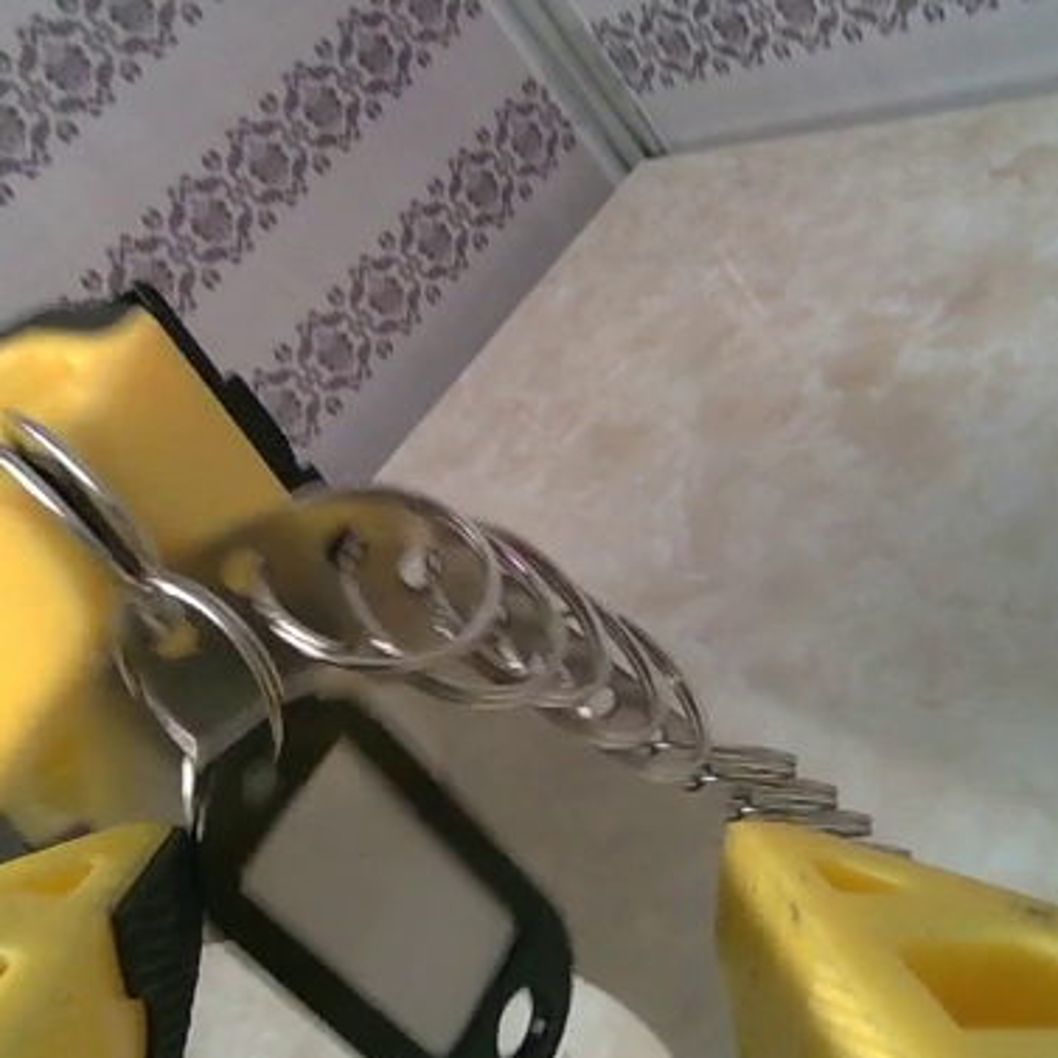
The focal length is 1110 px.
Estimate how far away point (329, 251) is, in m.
0.825
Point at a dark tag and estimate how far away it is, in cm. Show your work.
Pixel: (346, 868)
Edge pixels: (298, 1000), (475, 824)
Apparent size = √((475 - 298)² + (1000 - 824)²) = 250 px
Physical size ≈ 2.6 cm
Distance = focal length · physical size / apparent size = 1110 · 2.6 / 250 = 11.5 cm
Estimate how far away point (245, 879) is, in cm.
11.4
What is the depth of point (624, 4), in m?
0.816
